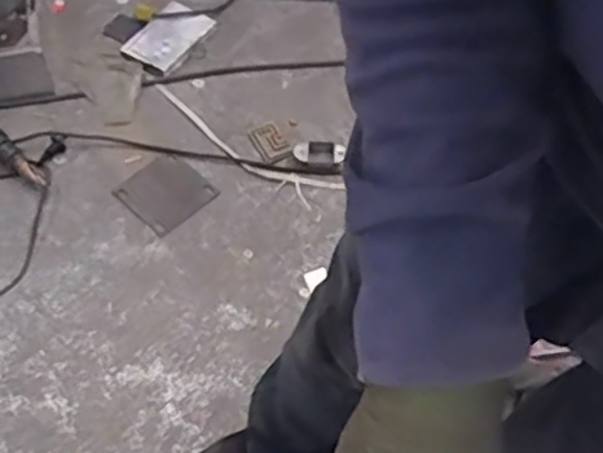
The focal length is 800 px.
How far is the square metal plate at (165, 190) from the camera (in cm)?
147.2
